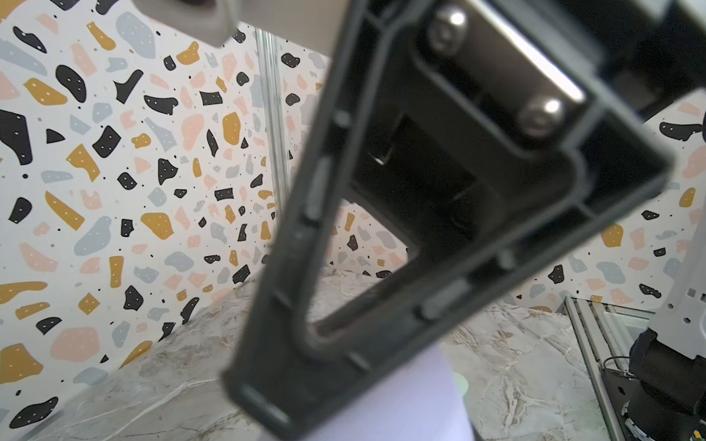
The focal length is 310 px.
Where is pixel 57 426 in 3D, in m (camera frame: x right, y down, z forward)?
(-0.392, 0.258, 0.420)

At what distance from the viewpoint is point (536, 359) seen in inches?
19.66

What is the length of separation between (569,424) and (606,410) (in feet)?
0.222

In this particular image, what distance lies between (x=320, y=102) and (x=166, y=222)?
2.102 ft

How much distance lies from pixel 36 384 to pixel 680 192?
108.4cm

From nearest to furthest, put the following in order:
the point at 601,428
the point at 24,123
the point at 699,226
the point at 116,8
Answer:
the point at 699,226, the point at 601,428, the point at 24,123, the point at 116,8

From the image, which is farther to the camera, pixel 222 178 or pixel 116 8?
pixel 222 178

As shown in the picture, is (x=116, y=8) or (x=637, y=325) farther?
(x=637, y=325)

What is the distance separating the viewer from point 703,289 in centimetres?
28.6

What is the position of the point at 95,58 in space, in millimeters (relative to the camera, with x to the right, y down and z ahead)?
(-365, -214, 484)

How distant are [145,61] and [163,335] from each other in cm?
45.2

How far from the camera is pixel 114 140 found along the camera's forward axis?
1.679 ft

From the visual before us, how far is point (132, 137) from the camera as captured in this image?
535mm

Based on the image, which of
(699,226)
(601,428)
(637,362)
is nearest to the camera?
(699,226)

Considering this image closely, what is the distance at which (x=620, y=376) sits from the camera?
447 mm

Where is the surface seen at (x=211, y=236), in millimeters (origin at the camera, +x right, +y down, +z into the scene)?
(-304, 36, 693)

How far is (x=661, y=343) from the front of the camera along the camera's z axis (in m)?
0.323

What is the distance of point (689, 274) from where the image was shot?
29.6 centimetres

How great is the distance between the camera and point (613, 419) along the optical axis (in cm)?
39.0

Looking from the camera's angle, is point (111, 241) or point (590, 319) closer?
point (111, 241)

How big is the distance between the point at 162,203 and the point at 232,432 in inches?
15.28

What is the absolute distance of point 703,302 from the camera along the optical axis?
28.7 cm

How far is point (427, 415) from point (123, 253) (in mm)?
615
